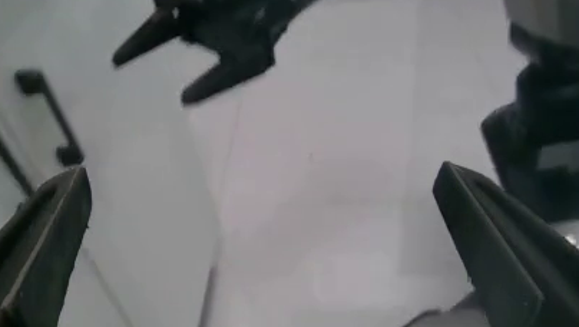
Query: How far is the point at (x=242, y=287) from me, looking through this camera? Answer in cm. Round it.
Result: Roughly 98cm from the viewpoint.
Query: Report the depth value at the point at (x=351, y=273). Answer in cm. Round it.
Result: Estimated at 99cm.
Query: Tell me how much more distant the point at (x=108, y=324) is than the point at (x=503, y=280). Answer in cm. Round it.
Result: Estimated 40cm.
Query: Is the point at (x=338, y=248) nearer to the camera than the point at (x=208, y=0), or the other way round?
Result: It's the point at (x=208, y=0).
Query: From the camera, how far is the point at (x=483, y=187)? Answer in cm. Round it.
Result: The point at (x=483, y=187) sits about 12cm away.
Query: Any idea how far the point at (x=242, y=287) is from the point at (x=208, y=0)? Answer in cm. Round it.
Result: I'd say 72cm.
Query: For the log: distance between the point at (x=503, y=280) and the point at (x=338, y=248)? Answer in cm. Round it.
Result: Roughly 96cm in a straight line.
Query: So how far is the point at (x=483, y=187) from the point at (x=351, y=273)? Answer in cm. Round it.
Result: Roughly 91cm.
